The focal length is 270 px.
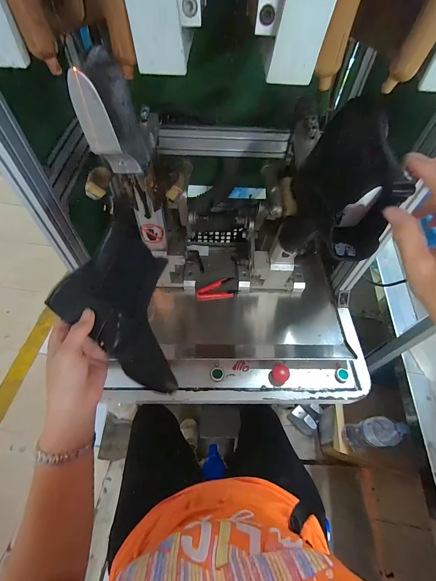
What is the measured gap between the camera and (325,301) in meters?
0.755

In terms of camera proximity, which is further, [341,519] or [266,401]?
[341,519]

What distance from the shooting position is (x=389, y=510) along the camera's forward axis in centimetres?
108.0

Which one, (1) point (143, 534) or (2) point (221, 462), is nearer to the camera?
(1) point (143, 534)

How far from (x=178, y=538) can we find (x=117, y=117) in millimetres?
504

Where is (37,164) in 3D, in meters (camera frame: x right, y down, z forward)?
(-0.319, -0.223, 0.470)

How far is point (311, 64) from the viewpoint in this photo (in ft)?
0.850

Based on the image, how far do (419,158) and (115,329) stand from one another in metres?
0.337

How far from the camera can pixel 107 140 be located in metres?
0.323

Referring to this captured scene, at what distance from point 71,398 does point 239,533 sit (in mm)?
272

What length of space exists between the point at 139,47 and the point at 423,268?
327 millimetres

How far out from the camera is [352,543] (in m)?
1.048

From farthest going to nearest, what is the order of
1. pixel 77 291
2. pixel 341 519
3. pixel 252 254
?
1. pixel 341 519
2. pixel 252 254
3. pixel 77 291

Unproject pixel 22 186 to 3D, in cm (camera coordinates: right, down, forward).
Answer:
(-32.9, -17.6, 44.8)

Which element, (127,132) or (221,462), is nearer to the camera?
(127,132)

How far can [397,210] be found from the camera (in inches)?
9.12

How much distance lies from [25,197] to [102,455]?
3.899 feet

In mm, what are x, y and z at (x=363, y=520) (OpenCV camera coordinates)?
(591, 937, 1080)

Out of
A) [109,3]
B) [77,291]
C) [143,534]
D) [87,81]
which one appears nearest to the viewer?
[109,3]

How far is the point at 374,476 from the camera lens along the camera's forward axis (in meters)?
1.156

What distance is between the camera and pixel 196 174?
1057mm

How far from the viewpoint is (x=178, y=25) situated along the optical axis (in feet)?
0.796

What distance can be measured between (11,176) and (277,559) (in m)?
0.627
